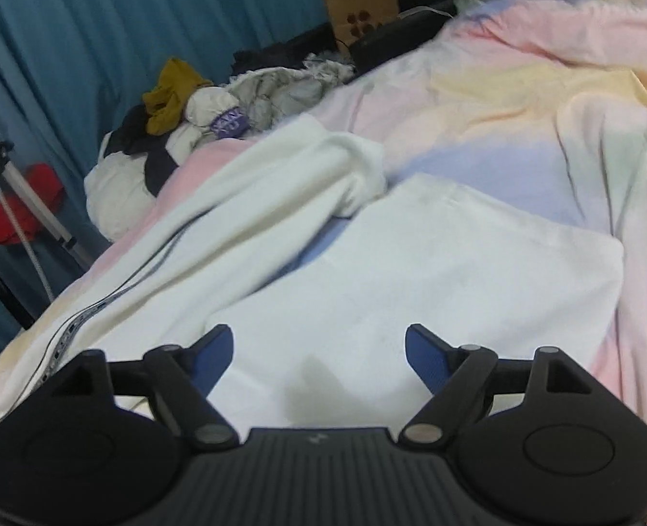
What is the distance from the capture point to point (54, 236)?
116.6cm

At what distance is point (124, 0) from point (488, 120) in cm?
146.4

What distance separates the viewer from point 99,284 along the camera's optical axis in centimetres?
44.5

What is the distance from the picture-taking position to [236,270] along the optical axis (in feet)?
1.200

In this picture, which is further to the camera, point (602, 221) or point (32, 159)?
point (32, 159)

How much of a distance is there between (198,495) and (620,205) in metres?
0.356

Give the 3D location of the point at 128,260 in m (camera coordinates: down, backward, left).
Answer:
(-0.002, -0.449, 0.270)

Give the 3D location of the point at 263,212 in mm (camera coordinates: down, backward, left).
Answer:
(-56, -399, 67)

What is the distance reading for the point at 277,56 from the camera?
1182 mm

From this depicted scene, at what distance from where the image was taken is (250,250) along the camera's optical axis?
0.378m

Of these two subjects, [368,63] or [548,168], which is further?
[368,63]

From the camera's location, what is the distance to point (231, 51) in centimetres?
131.5

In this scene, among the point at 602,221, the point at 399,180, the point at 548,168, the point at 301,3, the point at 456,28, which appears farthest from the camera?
the point at 301,3

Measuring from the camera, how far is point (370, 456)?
53 mm

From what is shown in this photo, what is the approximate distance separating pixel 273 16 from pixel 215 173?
126.3 centimetres

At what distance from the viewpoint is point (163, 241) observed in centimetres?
43.8

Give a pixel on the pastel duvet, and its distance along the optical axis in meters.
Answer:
(531, 91), 0.376 meters

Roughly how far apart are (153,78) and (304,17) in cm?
72.3
